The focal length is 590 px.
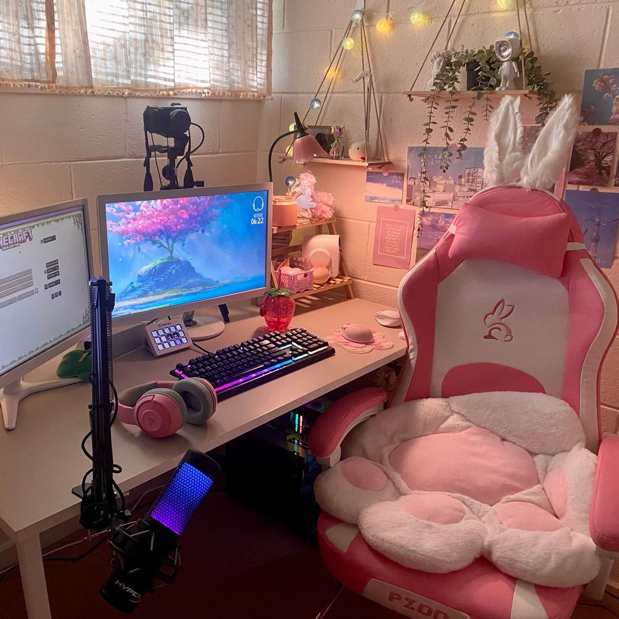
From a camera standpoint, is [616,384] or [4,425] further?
[616,384]

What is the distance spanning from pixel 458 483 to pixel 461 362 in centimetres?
34

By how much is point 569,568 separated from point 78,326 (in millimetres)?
1223

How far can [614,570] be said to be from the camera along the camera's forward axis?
5.97 ft

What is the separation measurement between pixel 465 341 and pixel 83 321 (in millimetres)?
1006

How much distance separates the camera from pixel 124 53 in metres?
1.74

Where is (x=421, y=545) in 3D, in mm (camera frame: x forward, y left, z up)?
(1185, -226, -477)

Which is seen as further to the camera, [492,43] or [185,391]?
[492,43]

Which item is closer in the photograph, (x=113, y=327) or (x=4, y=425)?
(x=4, y=425)

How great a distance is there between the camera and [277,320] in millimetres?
1749

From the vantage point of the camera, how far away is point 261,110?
7.41 feet

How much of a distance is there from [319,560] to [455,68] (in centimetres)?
155

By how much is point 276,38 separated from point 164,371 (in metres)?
1.36

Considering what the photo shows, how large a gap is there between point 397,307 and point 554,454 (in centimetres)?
71

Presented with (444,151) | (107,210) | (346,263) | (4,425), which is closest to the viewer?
(4,425)

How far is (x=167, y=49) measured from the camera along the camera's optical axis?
1.84m

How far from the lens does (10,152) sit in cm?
155

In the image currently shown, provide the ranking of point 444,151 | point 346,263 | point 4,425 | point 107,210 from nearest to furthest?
point 4,425 < point 107,210 < point 444,151 < point 346,263

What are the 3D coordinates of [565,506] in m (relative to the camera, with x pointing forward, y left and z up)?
(1.28, -0.56, -0.43)

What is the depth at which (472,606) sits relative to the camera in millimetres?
1126

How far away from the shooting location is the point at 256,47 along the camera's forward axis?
2.12 m

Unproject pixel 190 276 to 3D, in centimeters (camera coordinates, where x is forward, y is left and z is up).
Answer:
(168, 34, 9)

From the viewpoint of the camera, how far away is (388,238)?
2.06 m
